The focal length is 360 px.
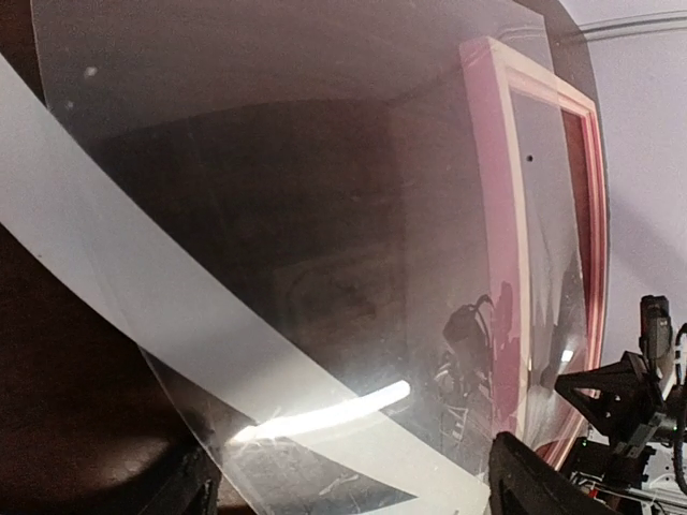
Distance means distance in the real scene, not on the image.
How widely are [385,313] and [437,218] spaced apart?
0.169 feet

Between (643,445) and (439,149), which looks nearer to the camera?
(439,149)

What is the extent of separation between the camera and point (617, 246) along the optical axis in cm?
57.6

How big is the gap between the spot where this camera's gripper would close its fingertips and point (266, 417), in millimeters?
32

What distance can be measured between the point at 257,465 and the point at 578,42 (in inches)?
25.05

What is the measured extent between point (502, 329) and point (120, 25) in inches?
9.40

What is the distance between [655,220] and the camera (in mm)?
508

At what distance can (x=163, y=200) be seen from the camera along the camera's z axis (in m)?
0.083

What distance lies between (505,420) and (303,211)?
21.7cm

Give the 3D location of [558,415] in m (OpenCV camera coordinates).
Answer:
(0.230, 0.164, 0.335)

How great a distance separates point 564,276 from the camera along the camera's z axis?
0.995 feet

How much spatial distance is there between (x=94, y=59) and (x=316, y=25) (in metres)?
0.075

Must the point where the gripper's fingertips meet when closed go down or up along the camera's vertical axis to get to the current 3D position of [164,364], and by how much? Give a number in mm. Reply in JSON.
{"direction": "up", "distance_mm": 28}

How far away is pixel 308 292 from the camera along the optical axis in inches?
4.53

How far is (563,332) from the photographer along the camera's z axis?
1.031ft

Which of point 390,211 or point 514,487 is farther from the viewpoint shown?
point 390,211

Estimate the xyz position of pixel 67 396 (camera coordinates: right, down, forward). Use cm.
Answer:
(-7.1, 3.2, 6.7)

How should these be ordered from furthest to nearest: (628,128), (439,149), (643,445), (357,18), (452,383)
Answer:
1. (628,128)
2. (643,445)
3. (452,383)
4. (439,149)
5. (357,18)

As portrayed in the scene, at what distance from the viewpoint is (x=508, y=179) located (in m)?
0.206

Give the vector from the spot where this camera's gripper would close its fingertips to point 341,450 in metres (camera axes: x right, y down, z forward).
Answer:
(-0.005, 0.018, 0.036)

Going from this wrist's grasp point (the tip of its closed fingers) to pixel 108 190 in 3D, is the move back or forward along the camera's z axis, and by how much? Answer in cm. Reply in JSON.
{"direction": "back", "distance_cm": 2.0}

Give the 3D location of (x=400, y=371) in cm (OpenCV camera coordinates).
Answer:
(2.1, 4.4, 14.9)

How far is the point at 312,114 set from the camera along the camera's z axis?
11.1 centimetres

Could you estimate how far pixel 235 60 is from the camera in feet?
0.298

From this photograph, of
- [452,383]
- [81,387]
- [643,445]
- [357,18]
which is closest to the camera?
[81,387]

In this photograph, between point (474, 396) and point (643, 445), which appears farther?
point (643, 445)

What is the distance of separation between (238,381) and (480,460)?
0.642 feet
